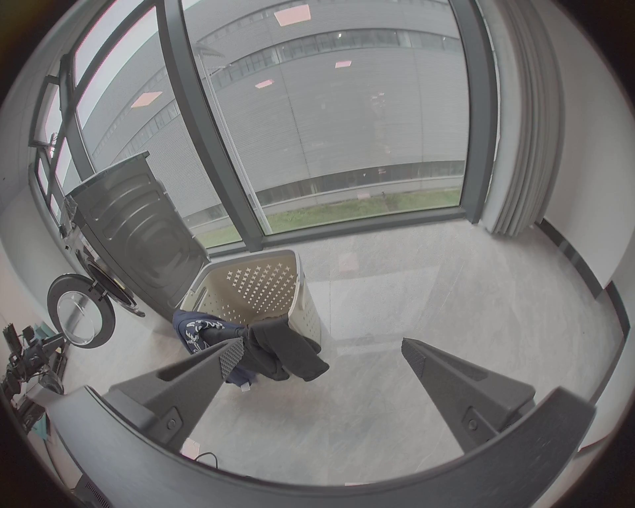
> Measure the surface at (x=374, y=353) to the surface at (x=215, y=212), straight line. In cm, please.
They're about 124.6 cm apart.
> Measure the surface at (x=277, y=134) to the surface at (x=353, y=237), straight line. In cm, please.
They're about 73.9 cm apart.
> Measure the surface at (x=425, y=193) to the surface at (x=254, y=182), straight line. In cm, please.
They're about 108.4 cm apart.
> Depth reading at the surface at (x=254, y=182)? In cm, please.
Estimated at 97.3 cm.
> Which has more distance from the camera: the surface at (x=277, y=134) or the surface at (x=425, y=193)?
It would be the surface at (x=425, y=193).
> In this photo, does the surface at (x=381, y=202) lie less than 230 cm from the point the shot was taken from? Write 1 for yes and 0 for no.
1
> Depth of the surface at (x=215, y=212) from the viewer? In cm, please.
It's about 108.5 cm away.
> Check whether the distance from the camera to the surface at (x=353, y=237) is below 57 cm. Write 1 for yes and 0 for no.
0
